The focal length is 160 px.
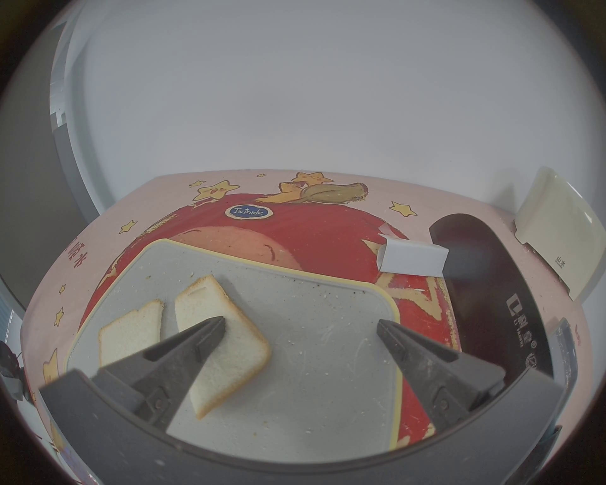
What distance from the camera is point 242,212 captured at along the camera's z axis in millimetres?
204

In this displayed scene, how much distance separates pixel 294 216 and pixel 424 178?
30.5 centimetres

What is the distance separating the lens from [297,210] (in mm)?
207

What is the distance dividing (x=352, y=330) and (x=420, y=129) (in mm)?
357

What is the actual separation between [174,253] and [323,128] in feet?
1.021

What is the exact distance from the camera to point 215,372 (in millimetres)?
71

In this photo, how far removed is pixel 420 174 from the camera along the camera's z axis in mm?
284

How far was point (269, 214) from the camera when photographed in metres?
0.198

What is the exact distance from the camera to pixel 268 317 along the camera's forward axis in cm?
10.2

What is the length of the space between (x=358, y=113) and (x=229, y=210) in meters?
0.276

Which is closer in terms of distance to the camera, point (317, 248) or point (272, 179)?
point (317, 248)

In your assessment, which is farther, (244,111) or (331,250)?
(244,111)

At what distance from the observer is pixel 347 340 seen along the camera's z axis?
89 mm

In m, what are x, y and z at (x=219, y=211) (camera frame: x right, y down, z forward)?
(-0.113, -0.043, 0.209)

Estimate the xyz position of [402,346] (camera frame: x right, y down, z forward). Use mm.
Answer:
(51, 53, 67)

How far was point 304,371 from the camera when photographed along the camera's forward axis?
7.6 centimetres

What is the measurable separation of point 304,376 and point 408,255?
0.377 ft

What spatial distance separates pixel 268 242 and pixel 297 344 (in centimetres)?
9.8

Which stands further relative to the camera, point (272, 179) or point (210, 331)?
point (272, 179)

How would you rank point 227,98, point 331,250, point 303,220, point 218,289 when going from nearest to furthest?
point 218,289 → point 331,250 → point 303,220 → point 227,98

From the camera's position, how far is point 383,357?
7.9 cm

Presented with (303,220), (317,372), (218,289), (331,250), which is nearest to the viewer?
(317,372)

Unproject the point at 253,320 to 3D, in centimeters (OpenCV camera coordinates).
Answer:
(-3.2, 5.2, 9.9)
